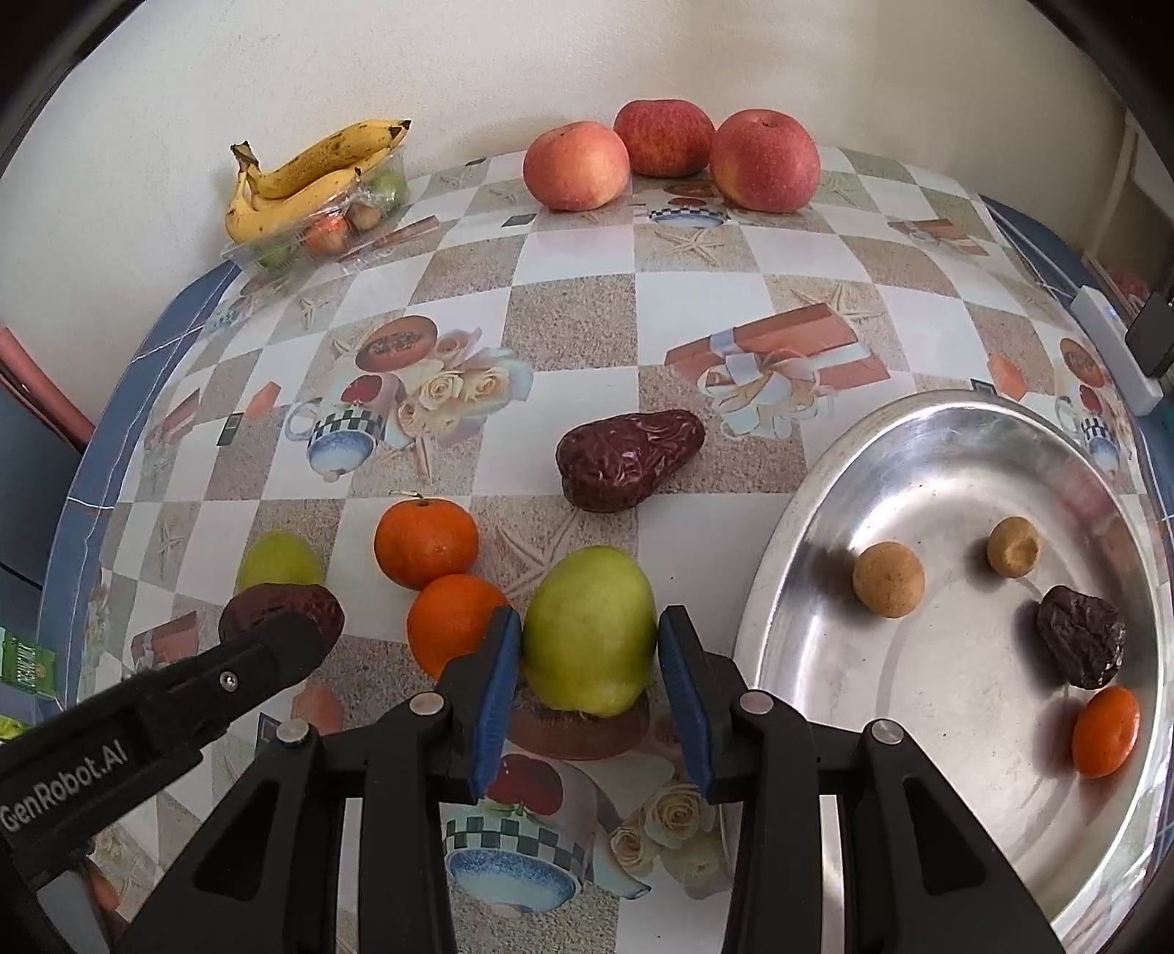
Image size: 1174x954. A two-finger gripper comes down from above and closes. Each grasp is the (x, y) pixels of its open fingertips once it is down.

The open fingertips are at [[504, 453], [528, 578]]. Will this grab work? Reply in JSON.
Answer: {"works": false, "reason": "misses"}

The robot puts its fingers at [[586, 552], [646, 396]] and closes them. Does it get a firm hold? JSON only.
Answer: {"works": true}

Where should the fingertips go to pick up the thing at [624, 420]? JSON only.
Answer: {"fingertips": [[544, 513], [718, 419]]}

